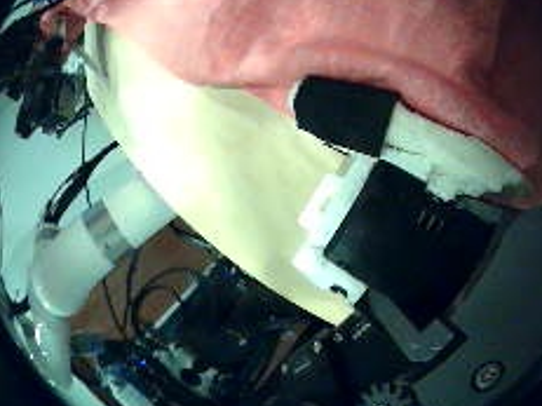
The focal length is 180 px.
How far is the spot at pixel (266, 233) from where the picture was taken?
about 11.6 cm

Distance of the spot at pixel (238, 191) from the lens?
about 10.4 cm

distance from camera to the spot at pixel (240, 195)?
about 10.6 cm

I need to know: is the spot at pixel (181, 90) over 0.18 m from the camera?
no

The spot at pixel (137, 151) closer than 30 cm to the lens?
yes

